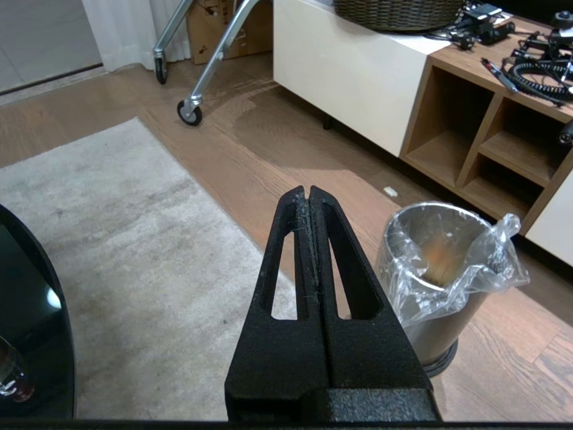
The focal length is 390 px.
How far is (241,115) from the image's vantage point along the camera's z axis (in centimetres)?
156.4

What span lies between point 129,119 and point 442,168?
117.7 centimetres

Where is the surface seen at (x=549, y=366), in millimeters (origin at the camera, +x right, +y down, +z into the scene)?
(563, 326, 841)

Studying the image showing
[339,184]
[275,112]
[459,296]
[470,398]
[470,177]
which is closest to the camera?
[459,296]

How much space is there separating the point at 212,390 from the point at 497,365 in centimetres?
61.1

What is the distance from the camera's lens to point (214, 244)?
41.91 inches

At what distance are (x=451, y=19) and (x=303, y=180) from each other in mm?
590

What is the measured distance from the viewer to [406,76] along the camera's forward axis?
1.00 m

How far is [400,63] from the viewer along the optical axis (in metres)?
1.00

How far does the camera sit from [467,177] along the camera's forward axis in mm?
1000

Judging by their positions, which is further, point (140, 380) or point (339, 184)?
point (339, 184)

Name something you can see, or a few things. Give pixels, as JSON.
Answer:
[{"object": "trash bin", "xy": [437, 280]}]

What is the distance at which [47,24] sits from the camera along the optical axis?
7.906ft

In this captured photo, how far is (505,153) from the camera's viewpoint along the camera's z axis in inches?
35.59

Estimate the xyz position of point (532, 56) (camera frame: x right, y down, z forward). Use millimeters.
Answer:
(549, -354, 888)

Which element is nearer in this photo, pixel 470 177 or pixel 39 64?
pixel 470 177

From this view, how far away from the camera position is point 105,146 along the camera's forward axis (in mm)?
1387

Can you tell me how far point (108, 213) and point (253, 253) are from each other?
0.47m
